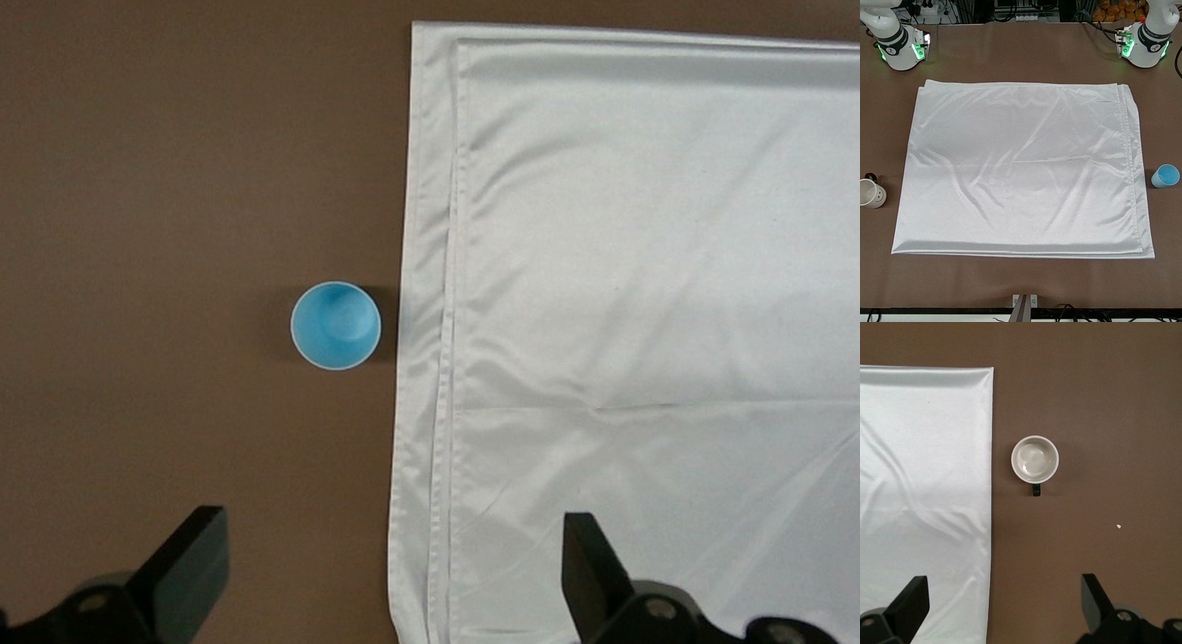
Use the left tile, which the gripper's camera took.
The distance from the camera to the cloth near 665,331 comes out to fifty-seven centimetres.
Between the cloth near 665,331 and the spot at pixel 97,127, the distance is fifty-nine centimetres.
The blue cup near 336,325 has a depth from the camera of fifty-seven centimetres.
From where the picture was taken, the spot at pixel 177,6 is about fifty-three centimetres away.
Seen from the camera, the spot at pixel 409,72 lies at a depth of fifty-four centimetres.
The photo places the spot at pixel 583,610 at a depth of thirteen centimetres.
Going straight from the blue cup near 336,325 to the spot at pixel 583,610 covers forty-six centimetres.
